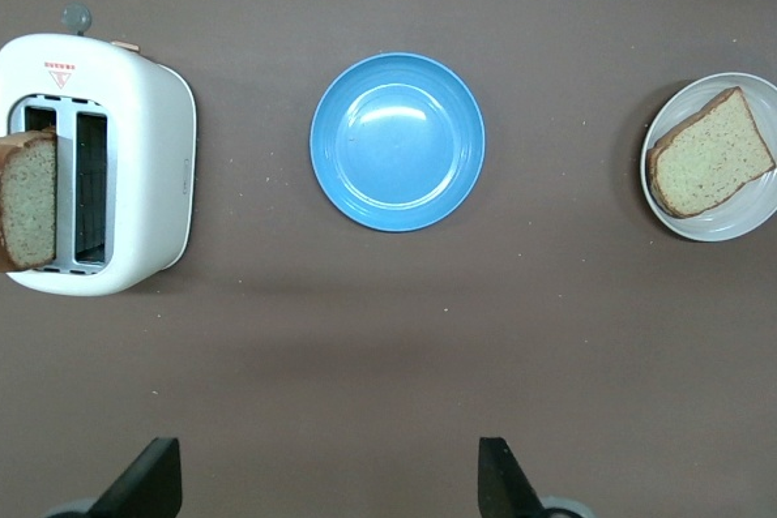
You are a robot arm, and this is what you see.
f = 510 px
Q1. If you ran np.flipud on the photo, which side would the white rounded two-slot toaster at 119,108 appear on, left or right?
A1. left

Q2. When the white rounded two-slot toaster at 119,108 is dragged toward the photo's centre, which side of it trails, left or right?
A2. left

